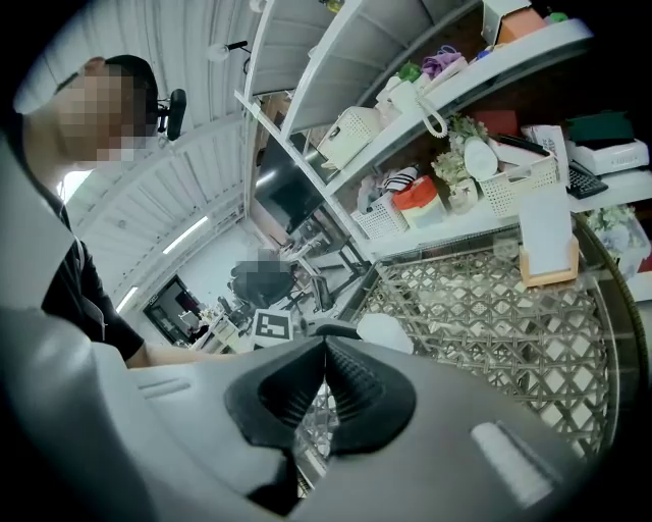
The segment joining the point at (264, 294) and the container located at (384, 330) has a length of 2.41 m.
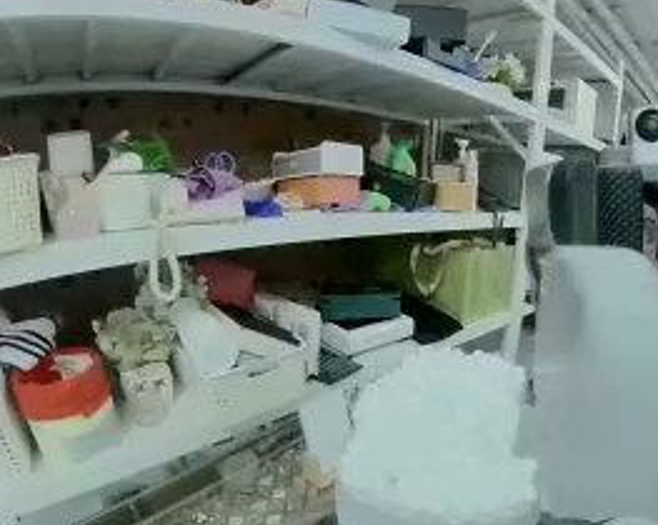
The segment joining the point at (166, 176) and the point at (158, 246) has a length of 0.18 m.
